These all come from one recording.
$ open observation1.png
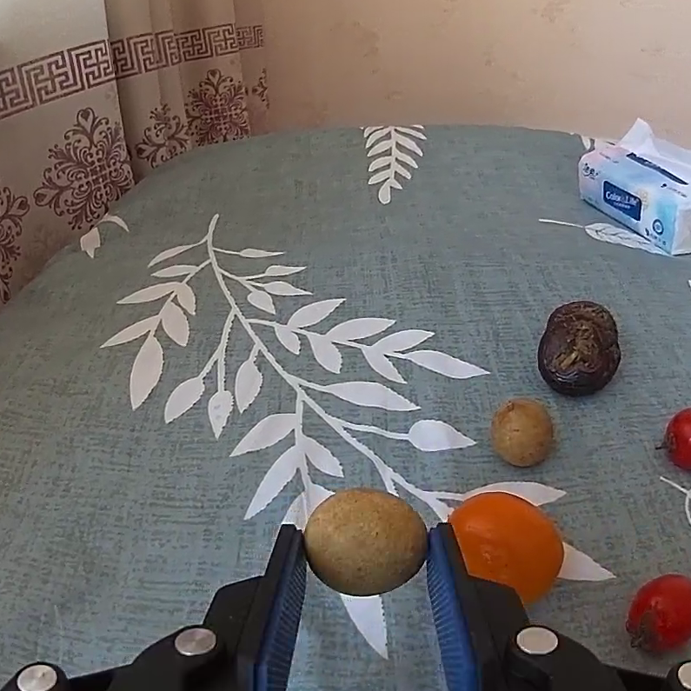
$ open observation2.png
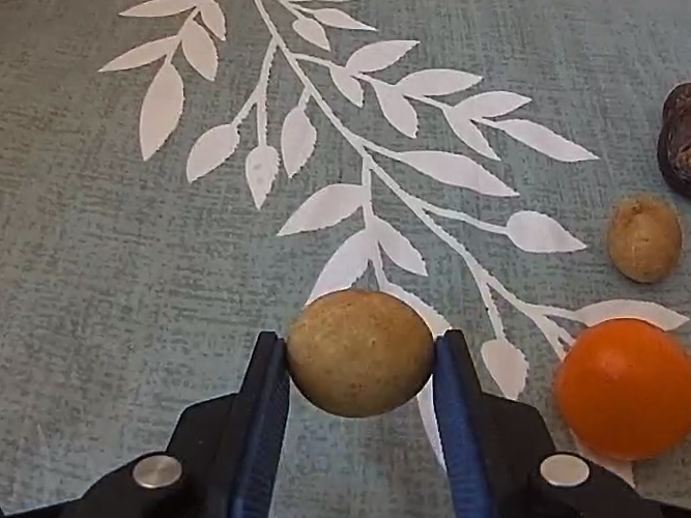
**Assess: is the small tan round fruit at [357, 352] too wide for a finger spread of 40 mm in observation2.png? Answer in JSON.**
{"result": false}

